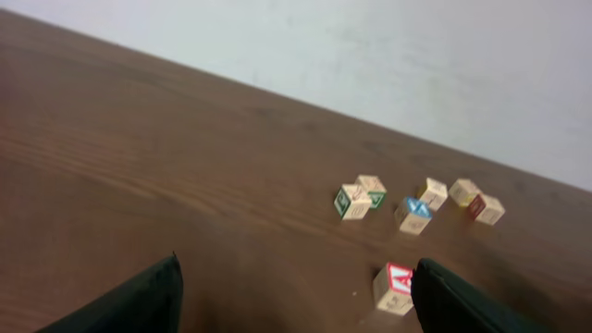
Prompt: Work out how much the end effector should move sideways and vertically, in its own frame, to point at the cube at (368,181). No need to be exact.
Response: 9 cm right; 11 cm down

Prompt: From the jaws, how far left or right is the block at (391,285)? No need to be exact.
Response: 8 cm right

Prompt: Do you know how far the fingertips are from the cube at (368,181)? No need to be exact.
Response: 30 cm

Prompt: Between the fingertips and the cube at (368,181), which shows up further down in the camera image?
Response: the fingertips

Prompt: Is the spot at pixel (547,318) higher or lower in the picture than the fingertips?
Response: lower

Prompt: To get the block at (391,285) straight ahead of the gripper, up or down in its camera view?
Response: down

